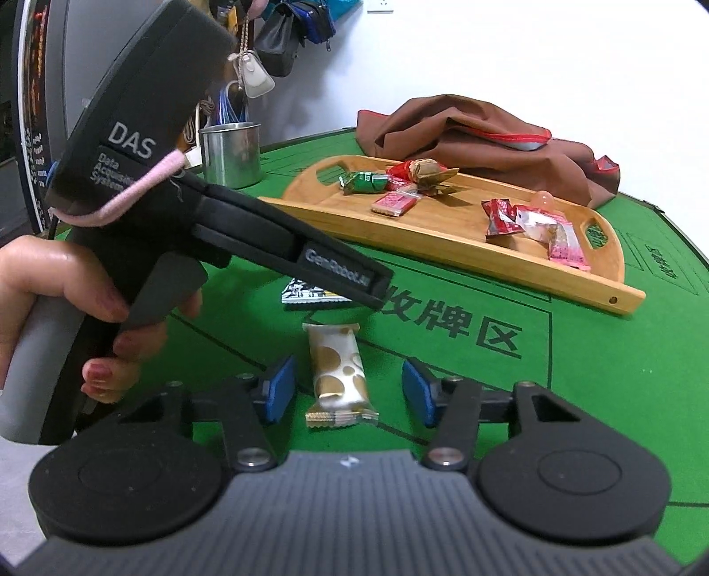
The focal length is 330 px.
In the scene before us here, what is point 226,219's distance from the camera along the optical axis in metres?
0.098

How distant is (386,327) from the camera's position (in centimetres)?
20.6

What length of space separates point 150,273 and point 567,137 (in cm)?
97.5

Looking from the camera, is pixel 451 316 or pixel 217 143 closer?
pixel 451 316

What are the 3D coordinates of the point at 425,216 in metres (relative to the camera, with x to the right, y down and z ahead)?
(0.080, -0.068, 0.336)

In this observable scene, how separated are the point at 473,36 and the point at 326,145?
0.540 m

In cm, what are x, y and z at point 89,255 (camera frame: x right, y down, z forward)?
(-9.1, -0.9, 8.9)

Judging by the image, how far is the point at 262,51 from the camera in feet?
2.129

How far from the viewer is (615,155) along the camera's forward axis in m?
0.638

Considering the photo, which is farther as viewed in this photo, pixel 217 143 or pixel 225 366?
pixel 217 143

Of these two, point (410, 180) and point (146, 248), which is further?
point (410, 180)

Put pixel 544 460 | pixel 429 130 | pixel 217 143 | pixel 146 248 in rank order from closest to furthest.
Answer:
1. pixel 544 460
2. pixel 146 248
3. pixel 217 143
4. pixel 429 130

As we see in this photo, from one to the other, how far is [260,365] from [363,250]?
152 mm

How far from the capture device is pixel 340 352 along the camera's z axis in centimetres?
16.7

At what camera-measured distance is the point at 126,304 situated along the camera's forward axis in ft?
0.333

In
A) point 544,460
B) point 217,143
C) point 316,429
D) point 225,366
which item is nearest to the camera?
point 544,460

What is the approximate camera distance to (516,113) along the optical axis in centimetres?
74.2

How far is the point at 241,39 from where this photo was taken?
63.5cm

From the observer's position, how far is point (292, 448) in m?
0.132

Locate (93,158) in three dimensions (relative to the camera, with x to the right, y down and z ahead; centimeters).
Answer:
(-7.0, -3.4, 6.6)

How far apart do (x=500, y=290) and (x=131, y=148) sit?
0.255 metres

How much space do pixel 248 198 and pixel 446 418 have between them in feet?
0.284

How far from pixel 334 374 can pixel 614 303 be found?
0.783ft
